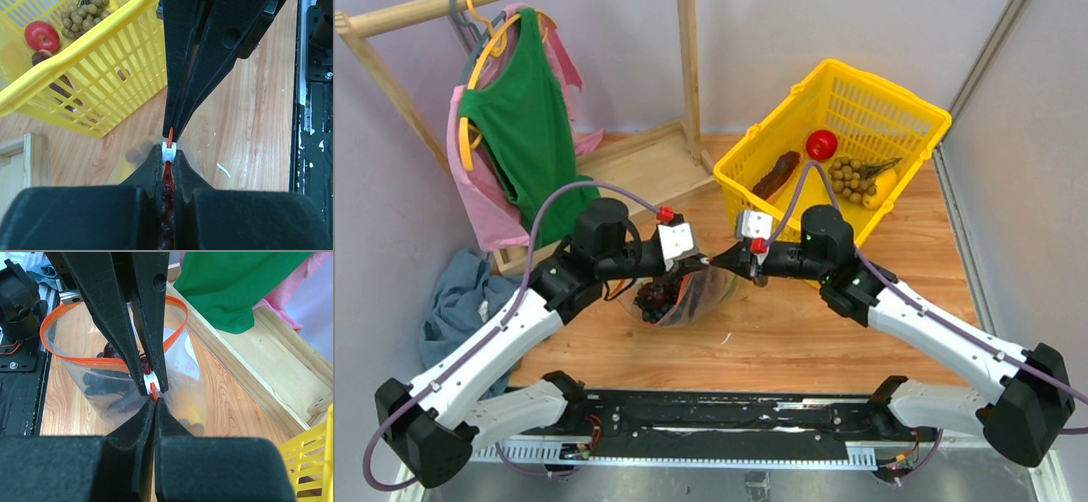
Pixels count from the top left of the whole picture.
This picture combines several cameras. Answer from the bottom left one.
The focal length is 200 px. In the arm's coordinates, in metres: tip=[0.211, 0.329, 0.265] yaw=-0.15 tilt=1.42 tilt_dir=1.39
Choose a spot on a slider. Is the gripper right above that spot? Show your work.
Slider: pixel (149, 379)
Where the gripper would land: (127, 459)
Gap right in the picture: about -0.007 m (measured in the arm's xy plane; from this camera angle, the point appears right of the landing spot)
Gap up in the picture: about 0.010 m
Picture right, in the arm's axes = (cos(yaw), sin(yaw)) = (cos(-0.15), sin(-0.15)) = (0.989, -0.149)
Picture up, in the arm's axes = (-sin(yaw), cos(yaw)) = (0.149, 0.989)
Move = gap right * picture right + gap up * picture up = -0.007 * (0.989, -0.149) + 0.010 * (0.149, 0.989) = (-0.005, 0.011) m
New position = tip + move = (0.211, 0.329) + (-0.005, 0.011) = (0.206, 0.340) m
Length of the move = sqrt((-0.005)^2 + 0.011^2) = 0.012 m
Lined up (within 0.02 m)? 0.012 < 0.02, so yes
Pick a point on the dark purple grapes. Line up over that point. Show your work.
Dark purple grapes: pixel (108, 390)
Where the gripper would land: (127, 459)
Gap right in the picture: about -0.038 m
Gap up in the picture: about 0.029 m
Picture right, in the arm's axes = (cos(yaw), sin(yaw)) = (cos(-0.15), sin(-0.15)) = (0.989, -0.149)
Picture up, in the arm's axes = (-sin(yaw), cos(yaw)) = (0.149, 0.989)
Move = gap right * picture right + gap up * picture up = -0.038 * (0.989, -0.149) + 0.029 * (0.149, 0.989) = (-0.033, 0.034) m
New position = tip + move = (0.211, 0.329) + (-0.033, 0.034) = (0.178, 0.363) m
Length of the move = sqrt((-0.033)^2 + 0.034^2) = 0.047 m
Lined up before moving (within 0.02 m)? 0.047 >= 0.02, so no
